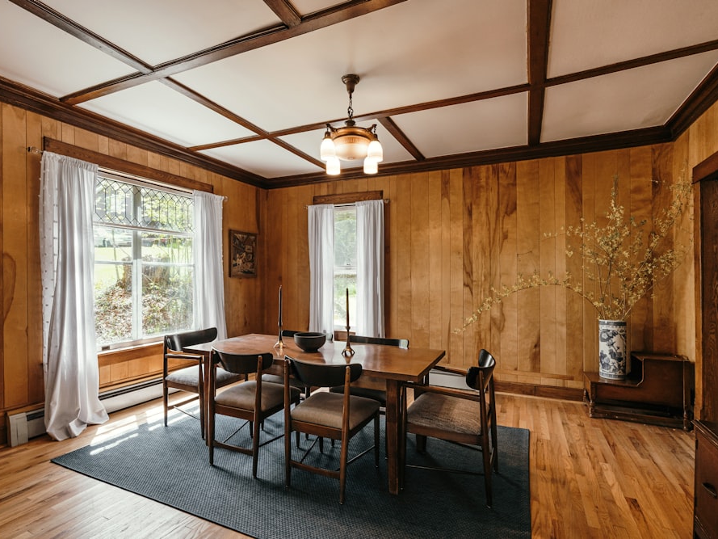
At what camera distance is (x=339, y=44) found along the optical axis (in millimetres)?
2323

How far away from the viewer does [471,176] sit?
14.9 ft

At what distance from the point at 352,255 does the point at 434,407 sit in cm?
289

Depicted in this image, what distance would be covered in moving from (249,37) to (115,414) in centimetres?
334

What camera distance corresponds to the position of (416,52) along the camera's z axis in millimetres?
2424

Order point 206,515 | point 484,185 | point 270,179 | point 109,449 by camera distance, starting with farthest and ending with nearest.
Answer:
point 270,179, point 484,185, point 109,449, point 206,515

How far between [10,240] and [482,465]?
149 inches

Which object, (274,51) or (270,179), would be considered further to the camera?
(270,179)

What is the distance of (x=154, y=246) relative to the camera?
410 cm

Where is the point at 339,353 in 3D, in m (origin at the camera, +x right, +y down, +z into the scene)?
(-0.14, 0.61, 2.91)

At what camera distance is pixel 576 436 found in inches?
129

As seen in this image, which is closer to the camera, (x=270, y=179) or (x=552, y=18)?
(x=552, y=18)

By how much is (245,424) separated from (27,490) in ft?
4.79

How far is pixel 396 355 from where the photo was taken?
2819mm

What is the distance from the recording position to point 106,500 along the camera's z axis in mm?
2223

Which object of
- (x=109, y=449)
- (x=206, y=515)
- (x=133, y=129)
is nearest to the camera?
(x=206, y=515)

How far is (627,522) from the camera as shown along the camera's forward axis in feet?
7.03

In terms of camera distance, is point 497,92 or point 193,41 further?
point 497,92

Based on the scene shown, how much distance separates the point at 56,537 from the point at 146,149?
3.28 meters

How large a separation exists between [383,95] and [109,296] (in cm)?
303

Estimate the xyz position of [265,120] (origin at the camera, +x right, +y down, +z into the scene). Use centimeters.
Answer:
(-82, -131, 348)

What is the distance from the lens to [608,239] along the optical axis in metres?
3.84

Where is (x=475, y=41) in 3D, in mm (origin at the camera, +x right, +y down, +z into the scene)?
(662, -1302, 2321)
